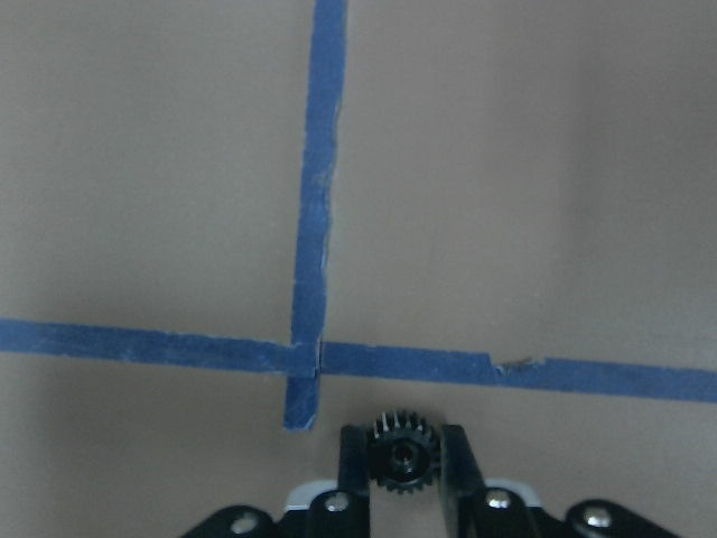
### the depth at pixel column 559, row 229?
15.2 cm.

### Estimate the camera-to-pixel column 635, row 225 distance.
15.2 cm.

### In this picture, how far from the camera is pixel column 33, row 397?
15.6 cm.

